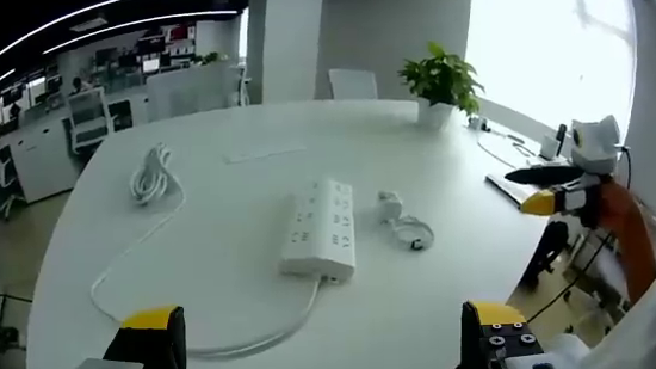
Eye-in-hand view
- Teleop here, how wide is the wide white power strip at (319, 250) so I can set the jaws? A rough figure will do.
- Approx. 9 cm
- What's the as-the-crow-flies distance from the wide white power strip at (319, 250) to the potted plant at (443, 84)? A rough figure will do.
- Approx. 85 cm
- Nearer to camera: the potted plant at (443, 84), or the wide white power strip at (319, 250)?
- The wide white power strip
